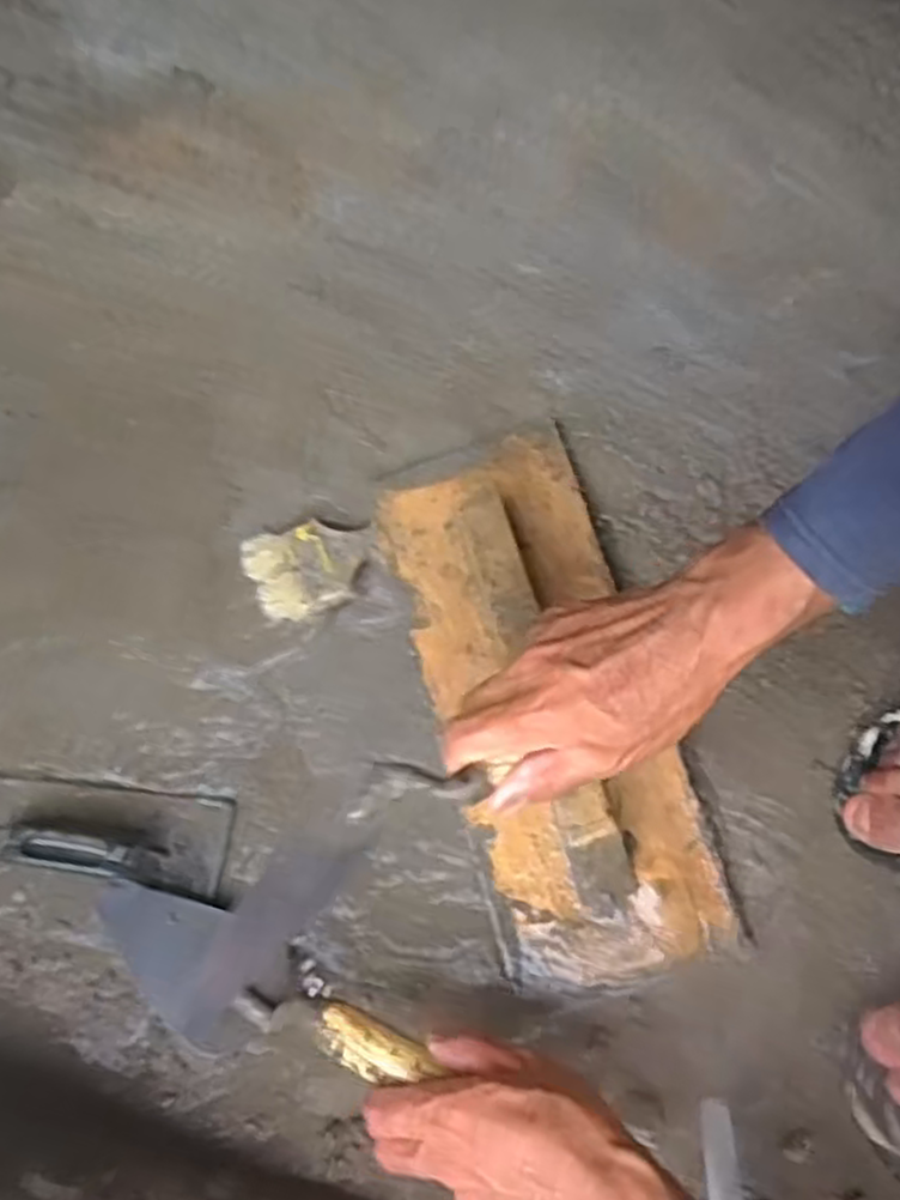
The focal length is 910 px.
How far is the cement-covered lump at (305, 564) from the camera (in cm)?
71.6
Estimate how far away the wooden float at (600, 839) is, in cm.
63.6
